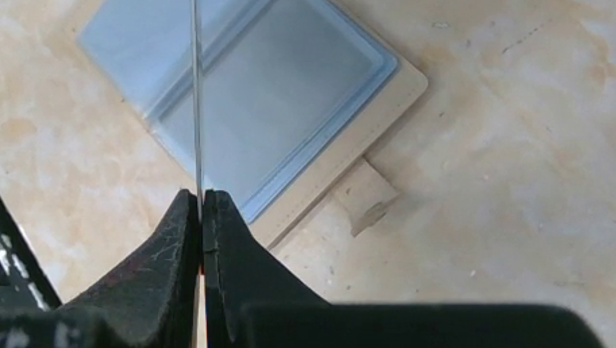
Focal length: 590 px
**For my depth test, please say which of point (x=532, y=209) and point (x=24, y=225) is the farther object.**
Point (x=24, y=225) is the more distant one.

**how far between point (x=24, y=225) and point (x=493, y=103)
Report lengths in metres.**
Somewhere around 0.232 meters.

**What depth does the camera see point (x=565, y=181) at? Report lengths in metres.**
Point (x=565, y=181) sits about 0.235 meters away.

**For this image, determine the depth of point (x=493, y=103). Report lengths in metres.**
About 0.241 meters.

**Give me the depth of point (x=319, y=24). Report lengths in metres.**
It's roughly 0.250 meters from the lens.

